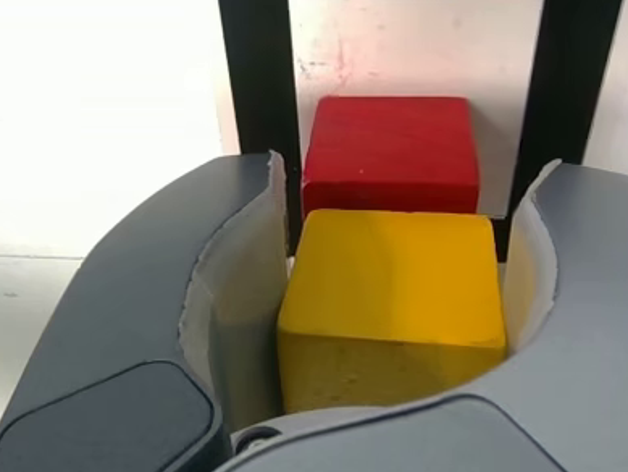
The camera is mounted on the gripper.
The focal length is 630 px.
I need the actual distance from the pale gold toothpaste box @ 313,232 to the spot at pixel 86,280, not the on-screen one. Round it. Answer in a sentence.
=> There isn't a pale gold toothpaste box in this view.
